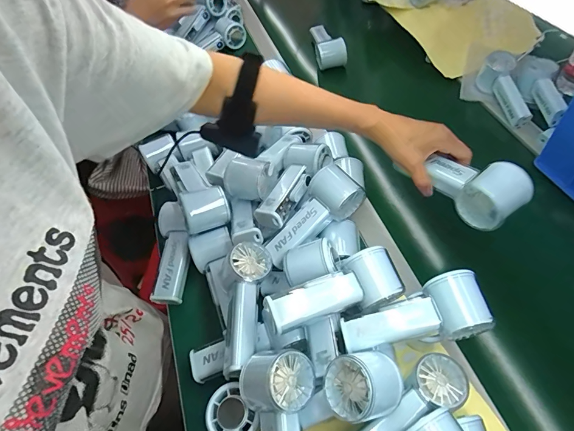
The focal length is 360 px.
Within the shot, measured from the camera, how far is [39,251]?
205mm

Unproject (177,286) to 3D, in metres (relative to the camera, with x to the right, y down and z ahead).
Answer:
(-0.149, 0.099, 0.508)

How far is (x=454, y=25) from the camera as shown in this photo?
0.774 m

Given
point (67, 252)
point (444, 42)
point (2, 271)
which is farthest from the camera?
point (444, 42)

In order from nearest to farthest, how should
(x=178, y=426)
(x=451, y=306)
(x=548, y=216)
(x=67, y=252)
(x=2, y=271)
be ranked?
(x=2, y=271) → (x=67, y=252) → (x=451, y=306) → (x=548, y=216) → (x=178, y=426)

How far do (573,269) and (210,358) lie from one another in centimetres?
57.5

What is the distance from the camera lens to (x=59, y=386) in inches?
7.60

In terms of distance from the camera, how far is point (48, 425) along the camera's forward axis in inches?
7.39

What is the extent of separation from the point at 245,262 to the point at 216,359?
0.394 feet

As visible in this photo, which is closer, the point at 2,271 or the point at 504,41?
the point at 2,271

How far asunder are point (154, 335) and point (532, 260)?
64.2cm

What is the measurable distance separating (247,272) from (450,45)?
2.429 ft

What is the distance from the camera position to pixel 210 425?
0.371 m

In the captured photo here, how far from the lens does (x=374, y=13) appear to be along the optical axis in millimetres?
885

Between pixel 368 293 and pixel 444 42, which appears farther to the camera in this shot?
pixel 444 42

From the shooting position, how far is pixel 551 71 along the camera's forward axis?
59.3cm

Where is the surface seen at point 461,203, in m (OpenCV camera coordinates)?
(0.195, -0.014, 0.380)

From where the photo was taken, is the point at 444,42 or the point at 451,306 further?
the point at 444,42

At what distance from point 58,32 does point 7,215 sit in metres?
0.110

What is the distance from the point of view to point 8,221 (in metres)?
0.197

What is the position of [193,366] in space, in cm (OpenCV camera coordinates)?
(-11.1, 18.2, 43.7)

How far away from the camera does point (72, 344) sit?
204 mm
